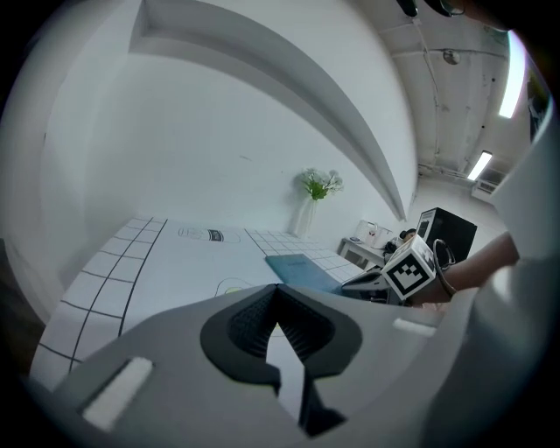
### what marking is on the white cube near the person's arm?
It has a black and white square fiducial-style marker on it.

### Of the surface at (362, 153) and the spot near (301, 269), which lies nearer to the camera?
the spot near (301, 269)

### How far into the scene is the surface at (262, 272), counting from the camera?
29.5 centimetres

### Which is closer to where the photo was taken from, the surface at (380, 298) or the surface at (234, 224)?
the surface at (380, 298)

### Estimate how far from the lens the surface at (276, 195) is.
58.4 centimetres

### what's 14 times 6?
It's 84.

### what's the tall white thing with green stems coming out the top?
It's a white vase holding white flowers.

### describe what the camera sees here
A fisheye view over a gripper shows a white table with black grid lines, a flat blue item, a vase of flowers, and a person's arm next to a cube with a printed marker, all in a white room.

